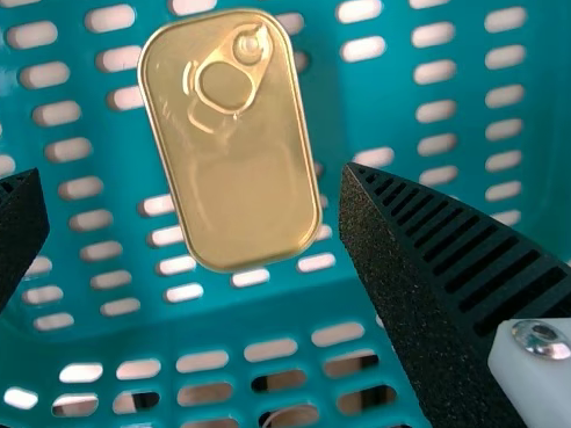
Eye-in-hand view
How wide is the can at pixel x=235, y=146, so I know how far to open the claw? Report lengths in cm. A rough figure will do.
5
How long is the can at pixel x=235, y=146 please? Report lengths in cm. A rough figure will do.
10
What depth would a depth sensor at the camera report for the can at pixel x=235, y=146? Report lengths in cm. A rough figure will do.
17
